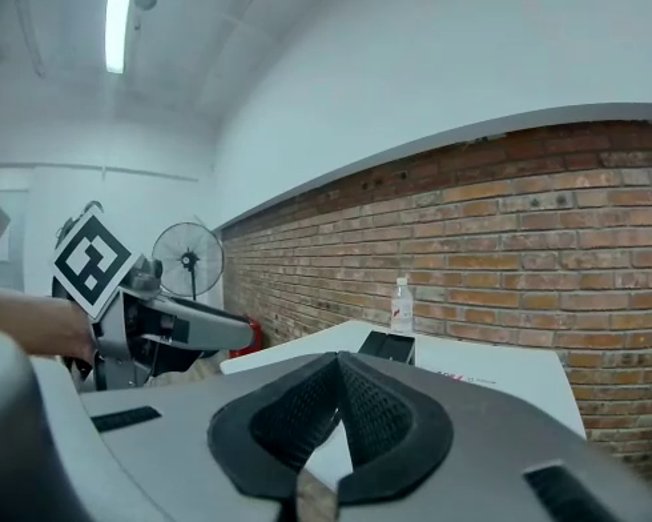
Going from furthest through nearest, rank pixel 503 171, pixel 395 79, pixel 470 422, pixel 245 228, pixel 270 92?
pixel 245 228, pixel 270 92, pixel 395 79, pixel 503 171, pixel 470 422

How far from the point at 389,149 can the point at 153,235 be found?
283.2cm

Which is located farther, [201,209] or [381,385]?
[201,209]

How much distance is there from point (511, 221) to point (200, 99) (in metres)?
3.48

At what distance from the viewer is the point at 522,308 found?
449 mm

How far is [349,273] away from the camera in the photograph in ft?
3.14

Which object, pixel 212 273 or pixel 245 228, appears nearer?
pixel 245 228

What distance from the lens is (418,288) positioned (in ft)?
2.33

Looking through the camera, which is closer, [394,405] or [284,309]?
[394,405]

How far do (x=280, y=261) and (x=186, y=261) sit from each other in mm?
1314

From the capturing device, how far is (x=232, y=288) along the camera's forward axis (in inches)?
89.31

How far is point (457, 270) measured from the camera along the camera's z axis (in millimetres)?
605

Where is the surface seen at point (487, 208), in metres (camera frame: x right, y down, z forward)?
(0.520, -0.168, 0.525)

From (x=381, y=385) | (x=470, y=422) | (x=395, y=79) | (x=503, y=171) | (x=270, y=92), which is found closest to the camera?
(x=470, y=422)

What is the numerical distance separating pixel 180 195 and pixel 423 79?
2937 mm

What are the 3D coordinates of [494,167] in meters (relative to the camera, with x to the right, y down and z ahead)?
(0.547, -0.305, 0.494)

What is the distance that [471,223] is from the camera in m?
0.57

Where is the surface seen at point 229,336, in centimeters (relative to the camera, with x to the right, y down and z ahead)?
(-9.1, 7.1, 17.5)

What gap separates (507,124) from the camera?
15.01 inches

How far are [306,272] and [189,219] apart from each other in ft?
7.20

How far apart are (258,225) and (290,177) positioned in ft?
2.41

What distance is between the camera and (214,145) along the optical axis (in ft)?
8.39

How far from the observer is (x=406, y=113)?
1.875ft
